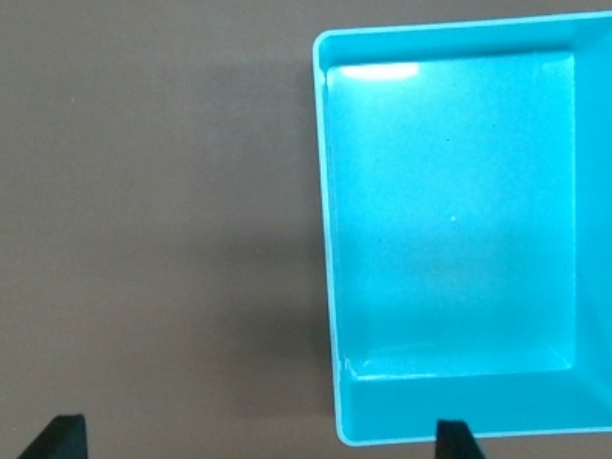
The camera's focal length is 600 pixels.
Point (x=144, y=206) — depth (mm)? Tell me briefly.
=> I'd say 550mm.
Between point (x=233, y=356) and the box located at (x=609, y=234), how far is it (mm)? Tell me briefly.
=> They're about 351mm apart.
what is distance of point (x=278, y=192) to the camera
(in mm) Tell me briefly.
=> About 545mm from the camera.
